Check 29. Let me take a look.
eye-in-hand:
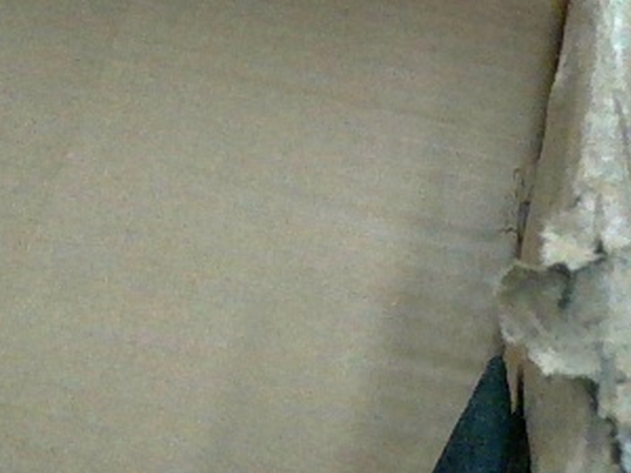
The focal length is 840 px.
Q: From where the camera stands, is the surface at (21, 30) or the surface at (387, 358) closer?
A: The surface at (387, 358).
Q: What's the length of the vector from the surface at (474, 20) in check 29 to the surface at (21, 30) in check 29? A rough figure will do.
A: 0.15 m.
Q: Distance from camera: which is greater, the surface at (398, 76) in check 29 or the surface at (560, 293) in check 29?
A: The surface at (398, 76) in check 29.
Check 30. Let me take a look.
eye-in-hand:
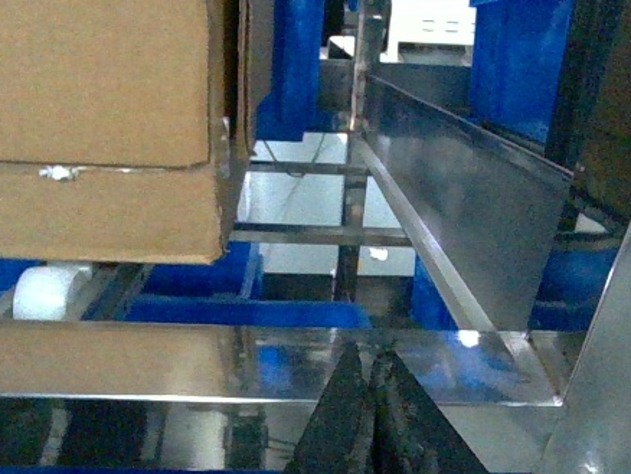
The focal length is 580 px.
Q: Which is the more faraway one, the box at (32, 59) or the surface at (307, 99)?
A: The surface at (307, 99).
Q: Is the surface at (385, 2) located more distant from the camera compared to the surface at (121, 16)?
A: Yes.
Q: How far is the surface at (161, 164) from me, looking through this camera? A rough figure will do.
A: 0.24 m.
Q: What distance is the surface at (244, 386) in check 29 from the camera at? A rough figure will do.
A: 0.25 m.
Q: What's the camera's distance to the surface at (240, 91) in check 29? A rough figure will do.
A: 0.28 m.
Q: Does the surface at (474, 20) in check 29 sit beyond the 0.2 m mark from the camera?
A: Yes.
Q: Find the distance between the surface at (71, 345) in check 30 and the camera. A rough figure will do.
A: 0.21 m.
